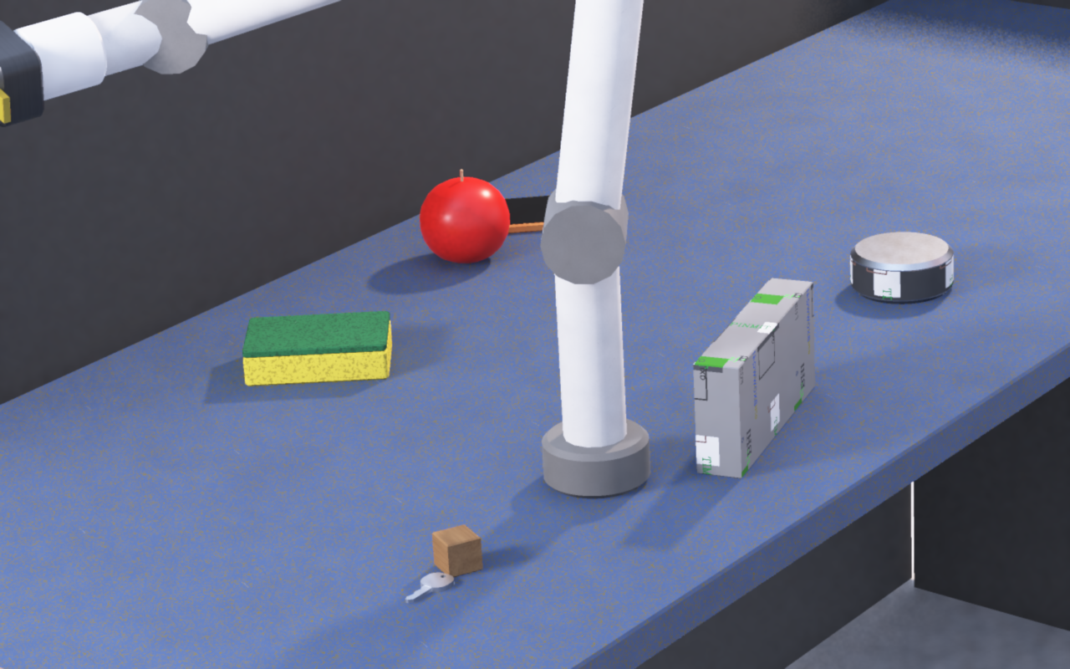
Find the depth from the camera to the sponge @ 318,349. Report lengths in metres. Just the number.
2.42
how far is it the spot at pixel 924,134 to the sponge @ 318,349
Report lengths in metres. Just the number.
0.77
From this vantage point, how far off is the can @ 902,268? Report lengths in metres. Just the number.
2.51
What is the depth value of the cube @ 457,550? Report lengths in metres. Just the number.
2.09
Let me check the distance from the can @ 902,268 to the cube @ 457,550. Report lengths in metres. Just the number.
0.58
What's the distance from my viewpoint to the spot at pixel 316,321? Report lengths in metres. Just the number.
2.47
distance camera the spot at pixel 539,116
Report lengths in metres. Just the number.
2.95
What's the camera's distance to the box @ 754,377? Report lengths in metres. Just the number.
2.23
